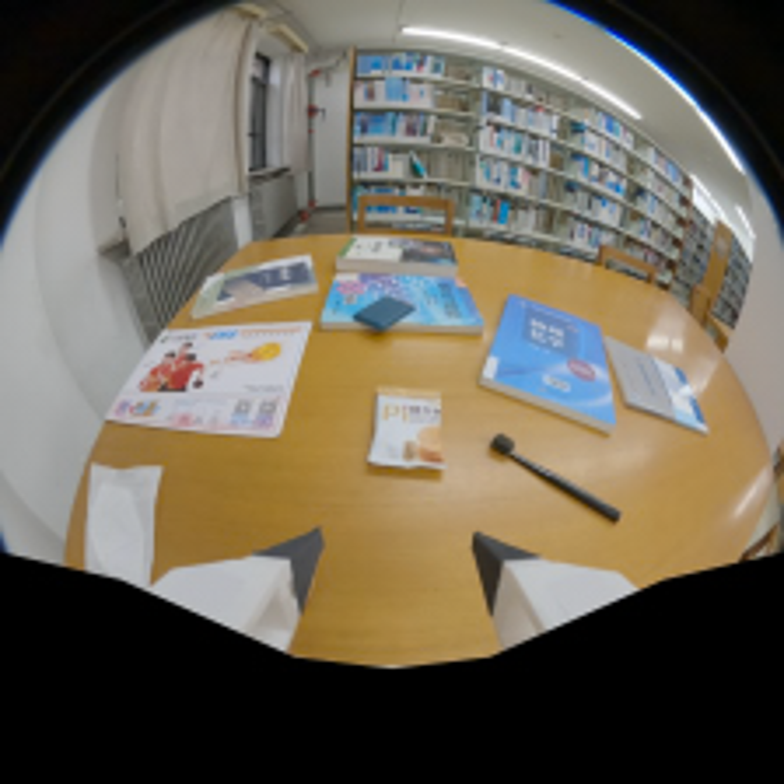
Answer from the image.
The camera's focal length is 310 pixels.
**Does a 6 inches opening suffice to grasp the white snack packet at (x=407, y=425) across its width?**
Yes

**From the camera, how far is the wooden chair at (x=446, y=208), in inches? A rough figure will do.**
41

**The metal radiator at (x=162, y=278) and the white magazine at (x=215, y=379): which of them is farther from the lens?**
metal radiator

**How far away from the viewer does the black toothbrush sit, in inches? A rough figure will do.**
12

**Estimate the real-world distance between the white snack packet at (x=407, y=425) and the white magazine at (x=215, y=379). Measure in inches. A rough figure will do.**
11

